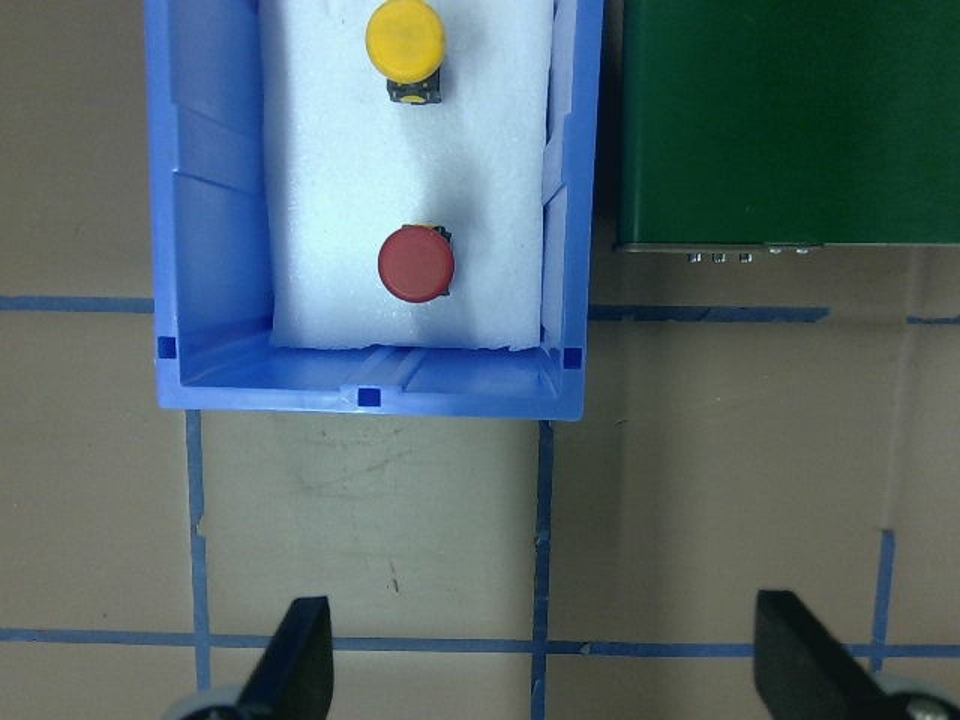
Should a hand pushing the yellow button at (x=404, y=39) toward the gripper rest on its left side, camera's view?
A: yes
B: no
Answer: A
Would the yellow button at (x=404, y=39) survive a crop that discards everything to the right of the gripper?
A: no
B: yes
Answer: B
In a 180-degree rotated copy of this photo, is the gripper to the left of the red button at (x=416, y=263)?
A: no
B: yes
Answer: B
